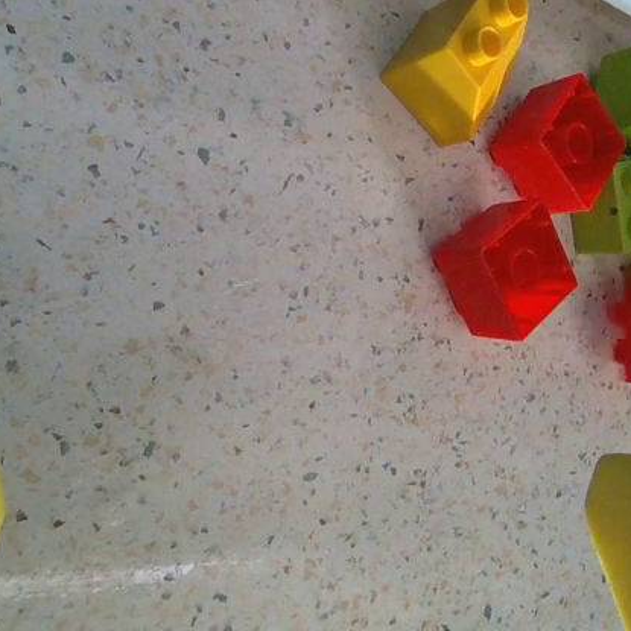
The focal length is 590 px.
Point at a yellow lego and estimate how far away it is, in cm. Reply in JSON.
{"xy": [447, 72], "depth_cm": 16.0}
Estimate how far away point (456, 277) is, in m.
0.178
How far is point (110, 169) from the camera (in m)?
0.141
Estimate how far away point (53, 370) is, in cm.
13.5
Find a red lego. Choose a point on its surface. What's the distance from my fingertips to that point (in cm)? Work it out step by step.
Where the fingertips would meet: pixel (292, 482), depth ≈ 9.3 cm
Red lego: pixel (505, 269), depth ≈ 17.2 cm
Ahead = object depth − fingertip depth = 17.2 − 9.3 = 7.9 cm
Right of the fingertips ≈ 6.3 cm
Down from the fingertips ≈ -3.3 cm
Total distance = √(ahead² + right² + down²) = √(7.9² + 6.3² + (-3.3)²) = 10.6 cm
